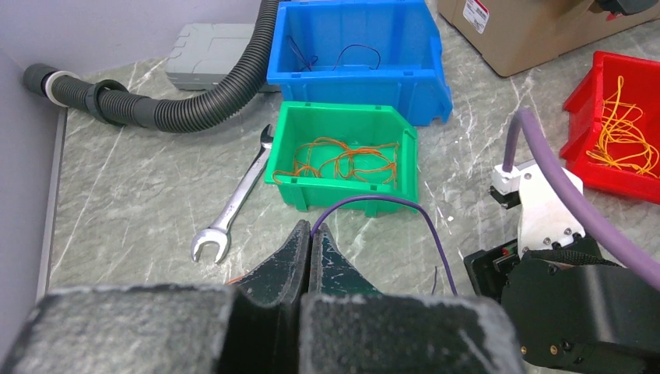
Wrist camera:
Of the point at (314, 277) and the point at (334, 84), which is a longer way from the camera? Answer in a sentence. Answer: My answer is the point at (334, 84).
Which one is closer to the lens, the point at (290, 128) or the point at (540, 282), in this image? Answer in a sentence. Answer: The point at (540, 282) is closer to the camera.
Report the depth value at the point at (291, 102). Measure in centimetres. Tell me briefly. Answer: Depth: 43.0 cm.
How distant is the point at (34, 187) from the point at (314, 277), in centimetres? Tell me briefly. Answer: Around 60.7 cm.
